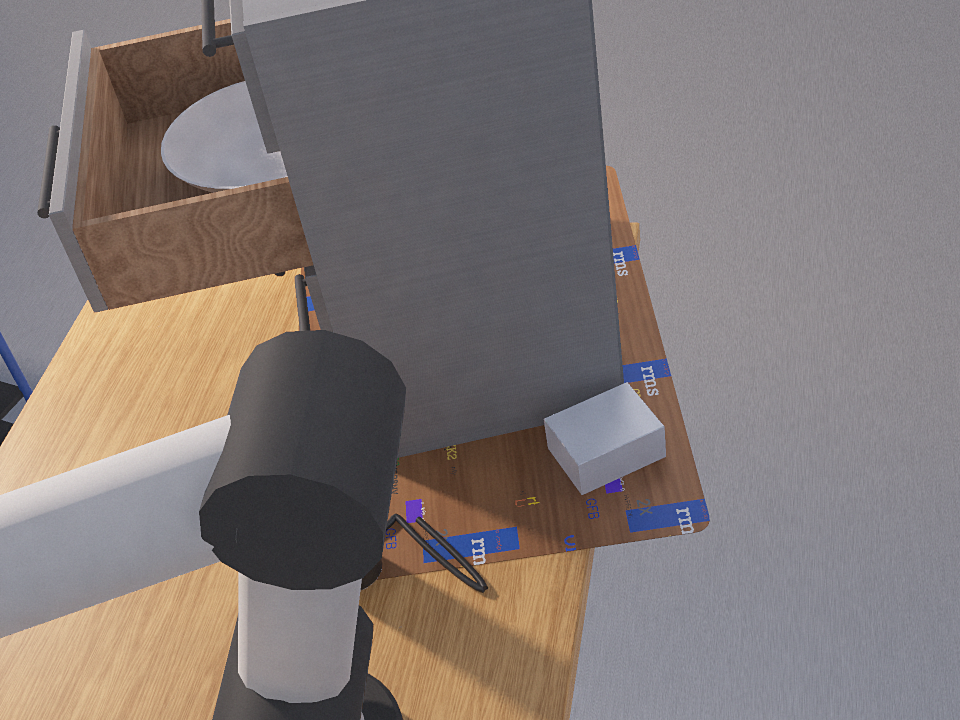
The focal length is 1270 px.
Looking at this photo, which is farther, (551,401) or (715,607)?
(715,607)

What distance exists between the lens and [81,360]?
142.0 centimetres

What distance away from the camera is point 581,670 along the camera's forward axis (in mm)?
2035

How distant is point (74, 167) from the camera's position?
1075mm

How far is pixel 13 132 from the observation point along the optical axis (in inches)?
137.89

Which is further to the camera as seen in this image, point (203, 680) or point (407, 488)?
point (407, 488)

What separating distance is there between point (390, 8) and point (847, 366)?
1.71 m

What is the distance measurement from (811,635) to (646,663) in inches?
10.46

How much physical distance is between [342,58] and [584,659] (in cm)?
133.5

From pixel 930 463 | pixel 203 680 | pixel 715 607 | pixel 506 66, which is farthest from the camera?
pixel 930 463

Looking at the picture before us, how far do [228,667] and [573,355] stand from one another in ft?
1.45

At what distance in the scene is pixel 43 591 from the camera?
2.395 feet

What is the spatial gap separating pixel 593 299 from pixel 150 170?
446 millimetres

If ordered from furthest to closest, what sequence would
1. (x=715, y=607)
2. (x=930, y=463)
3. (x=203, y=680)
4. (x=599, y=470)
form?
1. (x=930, y=463)
2. (x=715, y=607)
3. (x=599, y=470)
4. (x=203, y=680)

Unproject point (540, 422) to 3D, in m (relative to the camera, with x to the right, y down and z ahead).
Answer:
(0.059, 0.061, 1.248)

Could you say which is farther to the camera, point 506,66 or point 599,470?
point 599,470

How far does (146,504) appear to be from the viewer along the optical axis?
0.72 m

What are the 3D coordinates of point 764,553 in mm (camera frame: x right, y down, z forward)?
(481, 327, 2150)

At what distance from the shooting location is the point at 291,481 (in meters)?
0.69

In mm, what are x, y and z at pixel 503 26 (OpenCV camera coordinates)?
(18, -250, 955)

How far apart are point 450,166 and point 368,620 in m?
0.37

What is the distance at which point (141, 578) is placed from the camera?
29.16 inches

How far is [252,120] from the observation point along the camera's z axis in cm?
124.6
